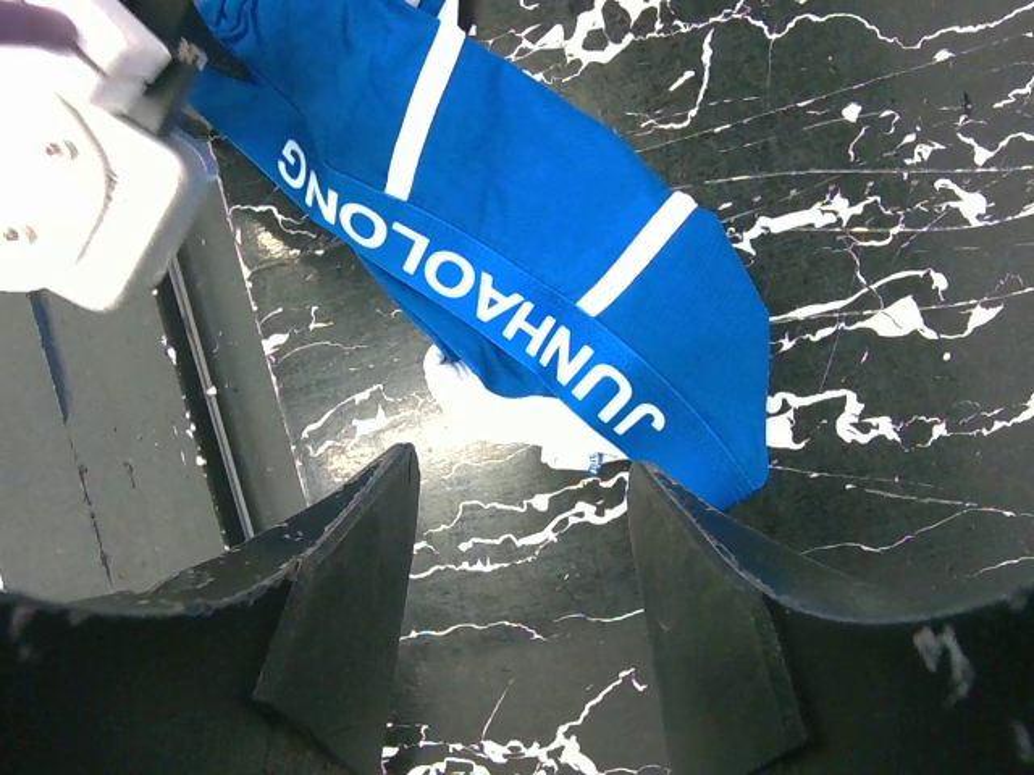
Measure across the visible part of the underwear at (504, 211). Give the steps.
True span ≈ 10.2 cm
Endpoints: (415, 320), (586, 114)
Span in pixels = √((586 - 415)² + (320 - 114)²) = 268 px
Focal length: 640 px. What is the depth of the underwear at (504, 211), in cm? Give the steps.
Depth = focal length · true span / span in pixels = 640 · 10.2 / 268 = 24.4 cm
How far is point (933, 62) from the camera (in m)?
0.23
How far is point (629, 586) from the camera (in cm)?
26.0
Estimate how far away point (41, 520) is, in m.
0.29
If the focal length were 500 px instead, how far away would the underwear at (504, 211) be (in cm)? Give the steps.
Depth = focal length · true span / span in pixels = 500 · 10.2 / 268 = 19.0 cm
